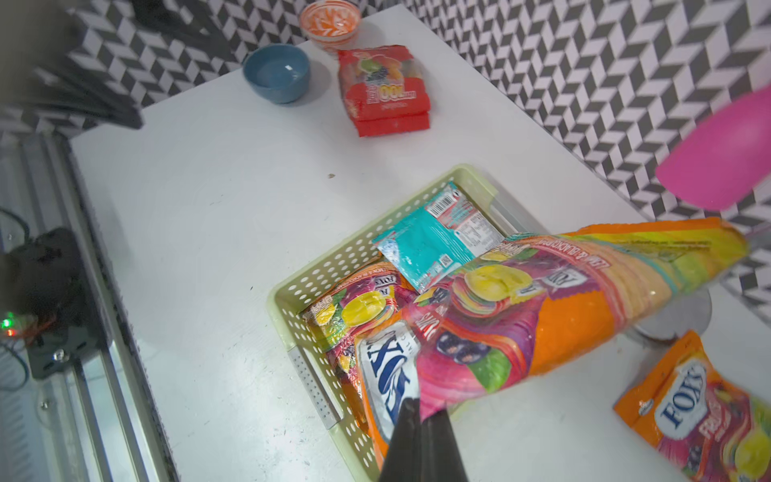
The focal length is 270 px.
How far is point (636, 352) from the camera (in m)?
0.361
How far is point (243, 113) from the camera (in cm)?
50.9
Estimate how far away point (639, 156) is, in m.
0.399
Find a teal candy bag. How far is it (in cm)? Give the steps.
Location: (445, 233)
Edge pixels: (398, 269), (478, 210)
Size in the image = √((478 - 398)² + (269 - 210)²) = 99 px
True size ≈ 13.1 cm
Depth = focal length · true size / size in the image = 270 · 13.1 / 99 = 35.7 cm
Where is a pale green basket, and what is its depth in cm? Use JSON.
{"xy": [306, 285], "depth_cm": 32.9}
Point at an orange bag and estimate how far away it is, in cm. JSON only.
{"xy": [705, 424], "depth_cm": 30.1}
